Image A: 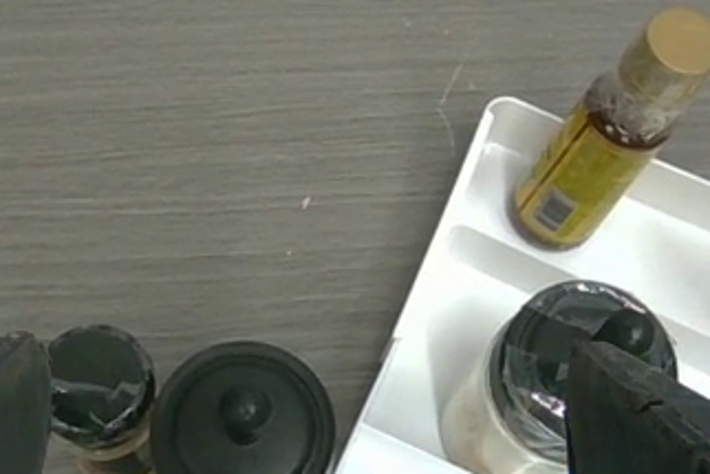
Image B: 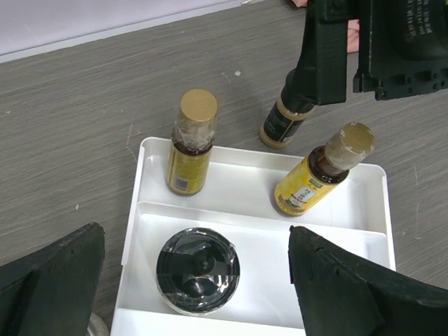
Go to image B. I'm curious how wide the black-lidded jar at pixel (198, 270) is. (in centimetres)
6.1
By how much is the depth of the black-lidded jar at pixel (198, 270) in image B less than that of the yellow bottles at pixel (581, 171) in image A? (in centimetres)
15.6
